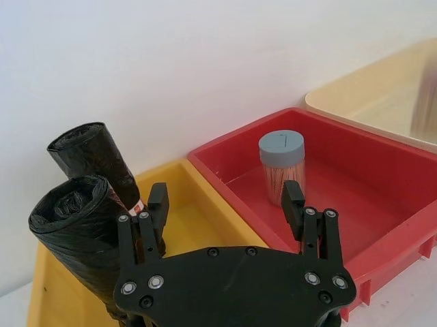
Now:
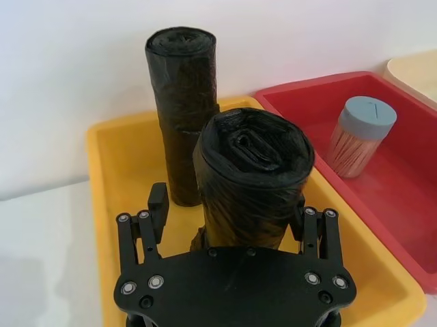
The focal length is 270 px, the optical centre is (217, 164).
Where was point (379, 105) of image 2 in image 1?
[289, 135]
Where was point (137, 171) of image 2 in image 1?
hidden
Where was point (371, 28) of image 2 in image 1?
[272, 75]
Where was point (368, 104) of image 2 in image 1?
[279, 137]
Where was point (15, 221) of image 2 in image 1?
out of view
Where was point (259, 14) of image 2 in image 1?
[161, 94]
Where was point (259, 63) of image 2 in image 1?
[179, 130]
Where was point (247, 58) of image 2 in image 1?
[167, 129]
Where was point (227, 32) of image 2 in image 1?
[140, 114]
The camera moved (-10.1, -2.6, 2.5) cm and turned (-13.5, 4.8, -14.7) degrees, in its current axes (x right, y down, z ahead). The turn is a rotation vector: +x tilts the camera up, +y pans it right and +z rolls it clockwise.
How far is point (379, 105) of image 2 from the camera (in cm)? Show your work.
Same point in image 1: (289, 135)
Lens distortion: small
Corrected for the turn = (289, 135) rotated by (13.5, -4.8, 14.7) degrees = (282, 87)
Shift in x = 282 − 379 = -97 px
Pixels from centre = 282 − 217 = 65 px
Depth = (focal length × move right − pixels from centre × move ahead) / shift = (270 × (-10.1) − 65 × 2.5) / (-97) = (-2727 − 162.5) / (-97) = -2889.5 / (-97) = 29.8 cm
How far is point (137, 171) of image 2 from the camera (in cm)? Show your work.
Same point in image 1: hidden, so can't triangulate
Depth ≈ 32.2 cm
